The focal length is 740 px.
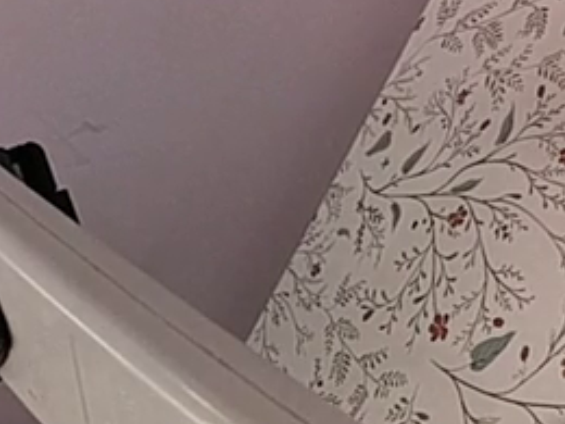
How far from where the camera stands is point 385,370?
45.6 cm

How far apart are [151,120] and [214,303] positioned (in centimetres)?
17.8

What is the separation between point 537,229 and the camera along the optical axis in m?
0.396

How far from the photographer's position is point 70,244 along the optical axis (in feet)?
0.430

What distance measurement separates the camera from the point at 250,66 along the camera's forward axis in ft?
2.168

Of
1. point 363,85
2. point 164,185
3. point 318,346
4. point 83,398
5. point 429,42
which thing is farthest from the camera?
point 363,85

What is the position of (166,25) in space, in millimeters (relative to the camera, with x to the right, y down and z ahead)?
(-101, -163, 629)

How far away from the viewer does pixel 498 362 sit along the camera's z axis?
37.5cm

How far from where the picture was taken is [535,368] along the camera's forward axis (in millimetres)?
350

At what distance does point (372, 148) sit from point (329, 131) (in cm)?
9.5

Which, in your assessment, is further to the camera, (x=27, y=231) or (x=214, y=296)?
(x=214, y=296)

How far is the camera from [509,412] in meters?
0.352

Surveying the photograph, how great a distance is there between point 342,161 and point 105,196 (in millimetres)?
226

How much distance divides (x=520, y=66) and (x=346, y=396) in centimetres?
25.0

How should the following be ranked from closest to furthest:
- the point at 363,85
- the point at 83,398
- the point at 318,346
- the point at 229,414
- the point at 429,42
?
the point at 229,414
the point at 83,398
the point at 318,346
the point at 429,42
the point at 363,85

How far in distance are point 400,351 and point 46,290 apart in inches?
13.96

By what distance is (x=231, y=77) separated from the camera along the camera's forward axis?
0.657m

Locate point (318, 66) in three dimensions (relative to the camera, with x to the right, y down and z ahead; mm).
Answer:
(33, -136, 684)

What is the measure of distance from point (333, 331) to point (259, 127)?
22.3cm

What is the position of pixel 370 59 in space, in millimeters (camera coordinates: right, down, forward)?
(85, -146, 702)

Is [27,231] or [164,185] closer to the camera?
[27,231]

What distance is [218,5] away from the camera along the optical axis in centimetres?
64.2

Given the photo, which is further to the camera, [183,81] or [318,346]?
[183,81]
